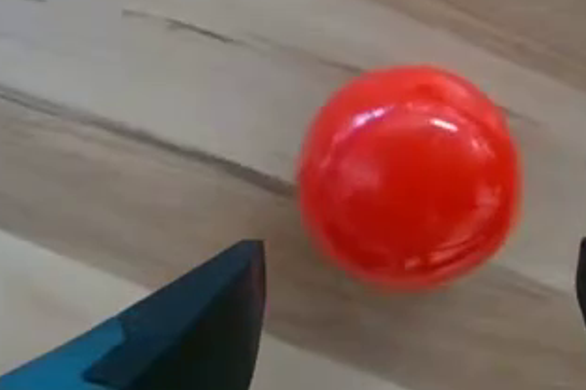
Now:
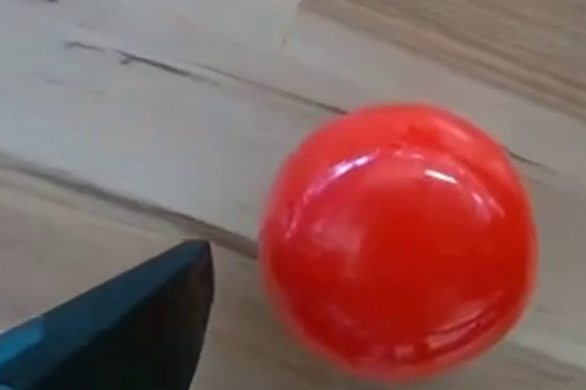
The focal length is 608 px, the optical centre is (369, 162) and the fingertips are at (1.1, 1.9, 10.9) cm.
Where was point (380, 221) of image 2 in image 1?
[394, 162]
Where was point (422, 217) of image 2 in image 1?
[428, 159]
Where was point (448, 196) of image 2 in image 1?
[450, 142]
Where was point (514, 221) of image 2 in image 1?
[503, 162]
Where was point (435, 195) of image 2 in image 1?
[440, 140]
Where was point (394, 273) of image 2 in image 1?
[405, 204]
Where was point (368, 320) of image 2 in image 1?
[385, 240]
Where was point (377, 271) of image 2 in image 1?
[391, 202]
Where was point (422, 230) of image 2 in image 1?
[428, 169]
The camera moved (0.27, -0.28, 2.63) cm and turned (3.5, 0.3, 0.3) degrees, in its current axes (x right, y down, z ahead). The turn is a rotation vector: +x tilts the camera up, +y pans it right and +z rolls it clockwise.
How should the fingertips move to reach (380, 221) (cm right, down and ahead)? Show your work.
Same point in image 1: (394, 162)
Lens distortion: small
Corrected for the turn = (394, 162) rotated by (-3.5, -0.3, -0.3) degrees = (391, 199)
Disparity in y = 199 - 221 = -22 px
Pixels from centre = 199 - 162 = 37 px
Depth = (focal length · move down - pixels from centre · move ahead) / disparity = (608 · (-0.28) - 37 · 2.63) / (-22) = (-170.24 - 97.31) / (-22) = -267.55 / (-22) = 12.2 cm
Right of the camera = (x - centre x) · depth / focal length = (380 - 369) · 12.2 / 608 = 0.2 cm
Down from the camera = (y - centre y) · depth / focal length = (221 - 162) · 12.2 / 608 = 1.2 cm
From the fingertips = (right, down, depth) - fingertips = (0.2, 1.2, 12.2) - (1.1, 1.9, 10.9) = (-0.9, -0.7, 1.3) cm
Would closing now pinch that exact spot? maybe
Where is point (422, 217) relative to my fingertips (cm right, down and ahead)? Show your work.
Same point in image 1: (428, 159)
Lens distortion: small
Corrected for the turn = (428, 159) rotated by (-3.5, -0.3, -0.3) degrees = (425, 196)
Disparity in y = 196 - 217 = -21 px
Pixels from centre = 196 - 162 = 34 px
Depth = (focal length · move down - pixels from centre · move ahead) / disparity = (608 · (-0.28) - 34 · 2.63) / (-21) = (-170.24 - 89.42) / (-21) = -259.66 / (-21) = 12.4 cm
Right of the camera = (x - centre x) · depth / focal length = (422 - 369) · 12.4 / 608 = 1.1 cm
Down from the camera = (y - centre y) · depth / focal length = (217 - 162) · 12.4 / 608 = 1.1 cm
From the fingertips = (right, down, depth) - fingertips = (1.1, 1.1, 12.4) - (1.1, 1.9, 10.9) = (0.0, -0.8, 1.5) cm
Would closing now pinch that exact spot? no
